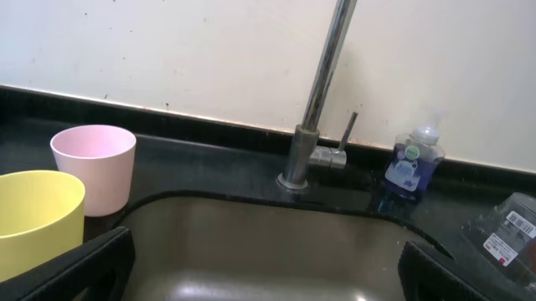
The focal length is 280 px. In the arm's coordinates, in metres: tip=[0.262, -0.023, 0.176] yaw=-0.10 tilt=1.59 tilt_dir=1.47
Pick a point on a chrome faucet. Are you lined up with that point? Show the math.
Chrome faucet: at (322, 84)
Where the gripper would land, going straight down: below the image
Offset right in the image ≈ 0.070 m
Offset up in the image ≈ 0.288 m
Image right, in the arm's axes = (cos(yaw), sin(yaw)) = (cos(-0.10), sin(-0.10)) = (0.995, -0.100)
Image up, in the arm's axes = (-sin(yaw), cos(yaw)) = (0.100, 0.995)
Move = offset right × image right + offset up × image up = 0.070 × (0.995, -0.100) + 0.288 × (0.100, 0.995) = (0.098, 0.280) m
Goal = tip + move = (0.262, -0.023) + (0.098, 0.280) = (0.360, 0.257) m
Length of the move = √(0.098² + 0.280²) = 0.297 m
Lined up (within 0.02 m)? 0.297 ≥ 0.02, so no
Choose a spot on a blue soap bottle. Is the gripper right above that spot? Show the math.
Blue soap bottle: at (412, 163)
Where the gripper would land, going straight down: below the image
Offset right in the image ≈ 0.245 m
Offset up in the image ≈ 0.308 m
Image right, in the arm's axes = (cos(yaw), sin(yaw)) = (cos(-0.10), sin(-0.10)) = (0.995, -0.100)
Image up, in the arm's axes = (-sin(yaw), cos(yaw)) = (0.100, 0.995)
Move = offset right × image right + offset up × image up = 0.245 × (0.995, -0.100) + 0.308 × (0.100, 0.995) = (0.275, 0.282) m
Goal = tip + move = (0.262, -0.023) + (0.275, 0.282) = (0.537, 0.259) m
Length of the move = √(0.275² + 0.282²) = 0.394 m
Lined up (within 0.02 m)? 0.394 ≥ 0.02, so no
